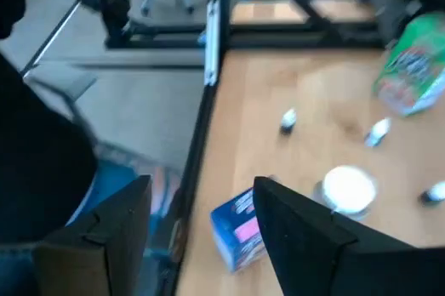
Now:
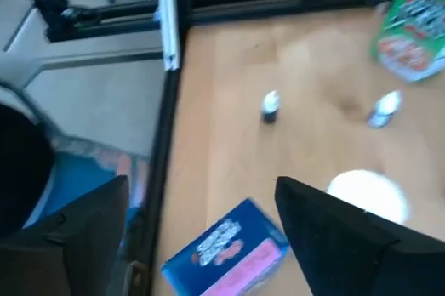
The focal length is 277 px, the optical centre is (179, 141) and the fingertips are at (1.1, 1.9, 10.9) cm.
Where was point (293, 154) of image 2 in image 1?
[302, 161]
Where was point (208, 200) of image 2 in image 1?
[233, 187]
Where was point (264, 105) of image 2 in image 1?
[283, 121]
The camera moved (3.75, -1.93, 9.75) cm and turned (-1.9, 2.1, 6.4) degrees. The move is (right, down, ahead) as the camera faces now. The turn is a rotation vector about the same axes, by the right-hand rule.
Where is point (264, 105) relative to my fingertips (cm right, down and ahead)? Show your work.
In image 1: (283, 121)
Lens distortion: small
Without the rotation = (283, 121) rotated by (1.9, -2.1, -6.4) degrees = (269, 101)
Parallax in x = 269 - 264 = 5 px, too small to triangulate
Depth by eye: about 33.4 cm
Right of the camera = (x - centre x) * depth / focal length = (264 - 179) * 33.4 / 277 = 10.2 cm
Down from the camera = (y - centre y) * depth / focal length = (105 - 141) * 33.4 / 277 = -4.3 cm
Offset = (right, down, depth) - fingertips = (10.2, -4.3, 33.4) - (1.1, 1.9, 10.9) = (9.1, -6.2, 22.5) cm
Between the fingers? no
